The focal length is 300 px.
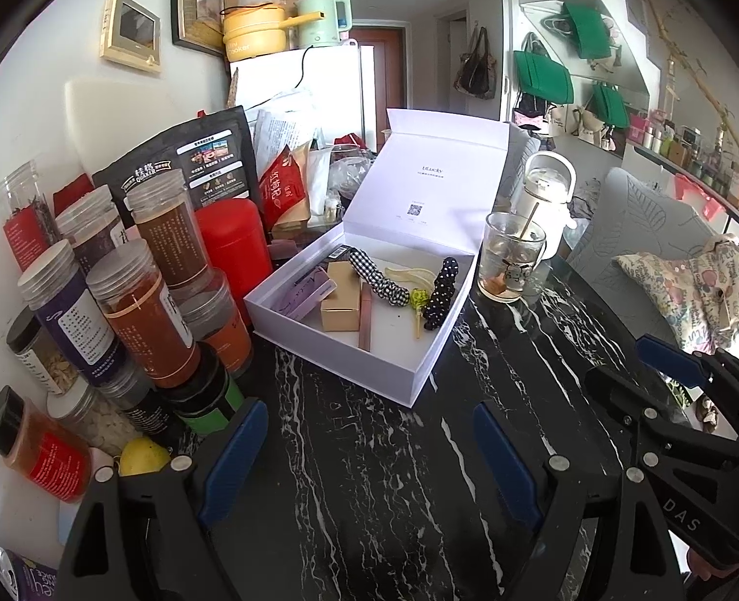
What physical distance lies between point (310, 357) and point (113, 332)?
0.213 metres

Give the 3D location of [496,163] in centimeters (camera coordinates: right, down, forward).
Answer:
(21.0, -23.1, 42.8)

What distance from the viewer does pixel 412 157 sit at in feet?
1.574

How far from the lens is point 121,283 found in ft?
0.492

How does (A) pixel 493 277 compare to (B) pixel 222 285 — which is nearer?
(B) pixel 222 285

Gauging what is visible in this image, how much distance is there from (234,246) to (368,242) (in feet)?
0.739

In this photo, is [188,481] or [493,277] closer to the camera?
[188,481]

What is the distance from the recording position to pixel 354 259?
0.378 metres

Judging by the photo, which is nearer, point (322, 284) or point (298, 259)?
point (322, 284)

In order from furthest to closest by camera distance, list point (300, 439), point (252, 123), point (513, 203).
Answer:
1. point (513, 203)
2. point (252, 123)
3. point (300, 439)

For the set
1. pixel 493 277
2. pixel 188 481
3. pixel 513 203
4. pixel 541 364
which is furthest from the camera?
pixel 513 203

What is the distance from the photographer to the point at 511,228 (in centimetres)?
39.2

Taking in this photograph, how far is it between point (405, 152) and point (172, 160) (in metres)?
0.382

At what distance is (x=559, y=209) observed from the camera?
0.417 m

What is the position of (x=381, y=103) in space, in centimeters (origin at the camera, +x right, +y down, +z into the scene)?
(15.9, -257.6, 329.0)

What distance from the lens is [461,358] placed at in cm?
33.2

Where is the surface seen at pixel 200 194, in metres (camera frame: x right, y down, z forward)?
(-0.233, -0.152, 0.349)

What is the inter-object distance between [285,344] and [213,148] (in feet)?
0.980

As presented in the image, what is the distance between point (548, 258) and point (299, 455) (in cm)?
52.6

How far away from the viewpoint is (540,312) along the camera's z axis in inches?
15.21

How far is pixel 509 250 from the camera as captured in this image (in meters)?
0.341

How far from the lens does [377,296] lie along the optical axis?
1.354 feet

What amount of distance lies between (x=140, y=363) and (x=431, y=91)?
11.702 feet
